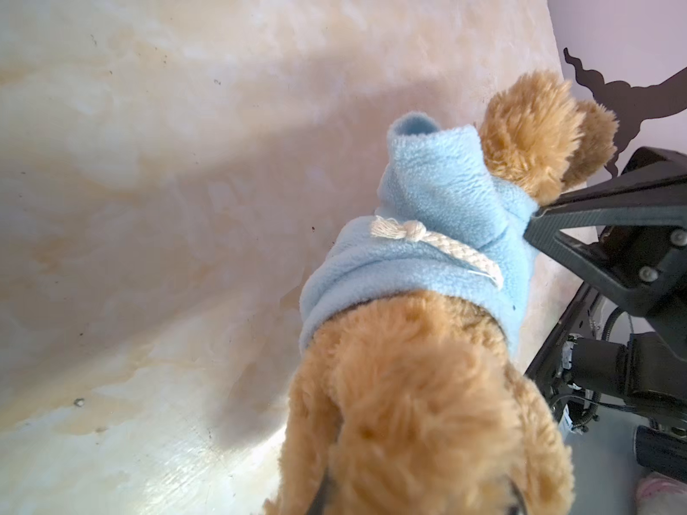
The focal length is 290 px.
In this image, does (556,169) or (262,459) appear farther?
(262,459)

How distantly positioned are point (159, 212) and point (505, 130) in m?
0.174

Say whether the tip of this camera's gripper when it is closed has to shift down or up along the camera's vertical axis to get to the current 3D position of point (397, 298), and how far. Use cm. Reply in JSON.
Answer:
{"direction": "up", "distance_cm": 3.4}

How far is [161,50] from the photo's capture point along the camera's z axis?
0.529 ft

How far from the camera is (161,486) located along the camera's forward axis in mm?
158

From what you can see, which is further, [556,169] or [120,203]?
[120,203]

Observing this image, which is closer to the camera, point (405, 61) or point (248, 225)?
point (248, 225)

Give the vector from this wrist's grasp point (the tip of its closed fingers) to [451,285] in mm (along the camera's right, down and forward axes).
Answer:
(30, -38, 4)

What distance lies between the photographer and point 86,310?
0.146 metres

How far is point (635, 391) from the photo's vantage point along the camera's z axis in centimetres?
29.5

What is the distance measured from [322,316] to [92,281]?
117mm

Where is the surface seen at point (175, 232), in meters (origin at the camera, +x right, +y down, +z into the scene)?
(-0.089, -0.013, 0.163)

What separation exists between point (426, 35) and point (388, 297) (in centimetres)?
28.7

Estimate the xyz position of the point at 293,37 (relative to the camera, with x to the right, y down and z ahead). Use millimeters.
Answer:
(-34, -144, 200)

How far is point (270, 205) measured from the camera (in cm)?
18.9

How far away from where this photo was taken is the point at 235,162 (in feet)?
0.587

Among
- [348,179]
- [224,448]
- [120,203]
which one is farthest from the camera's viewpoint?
[348,179]

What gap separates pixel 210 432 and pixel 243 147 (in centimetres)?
15.4

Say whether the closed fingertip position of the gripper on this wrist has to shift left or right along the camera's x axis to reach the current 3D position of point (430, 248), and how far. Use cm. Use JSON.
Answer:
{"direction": "right", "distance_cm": 2.5}

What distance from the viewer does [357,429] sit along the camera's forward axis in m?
0.066

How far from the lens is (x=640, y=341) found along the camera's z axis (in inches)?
12.13

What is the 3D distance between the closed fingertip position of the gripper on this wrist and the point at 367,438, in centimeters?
3.5

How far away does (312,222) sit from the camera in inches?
7.99

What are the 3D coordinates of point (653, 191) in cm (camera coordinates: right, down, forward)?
(14.4, -2.8, 11.8)

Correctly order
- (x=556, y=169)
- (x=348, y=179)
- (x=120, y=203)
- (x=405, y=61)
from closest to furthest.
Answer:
(x=556, y=169) → (x=120, y=203) → (x=348, y=179) → (x=405, y=61)

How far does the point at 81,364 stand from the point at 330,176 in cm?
16.4

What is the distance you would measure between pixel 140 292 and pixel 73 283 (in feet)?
0.080
